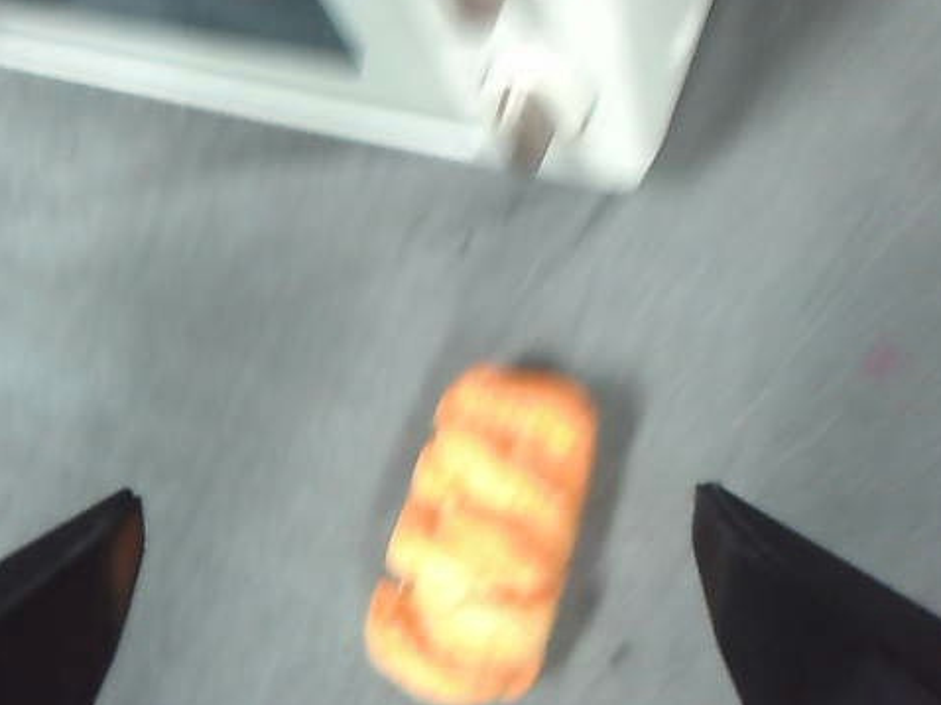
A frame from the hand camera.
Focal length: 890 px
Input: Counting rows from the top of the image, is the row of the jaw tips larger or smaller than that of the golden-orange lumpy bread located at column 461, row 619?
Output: smaller
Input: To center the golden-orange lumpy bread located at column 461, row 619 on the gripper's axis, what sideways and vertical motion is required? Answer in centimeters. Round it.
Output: right by 1 centimeter, down by 12 centimeters
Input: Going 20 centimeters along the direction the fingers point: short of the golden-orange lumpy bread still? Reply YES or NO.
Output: NO
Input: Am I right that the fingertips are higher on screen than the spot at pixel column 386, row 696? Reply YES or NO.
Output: YES
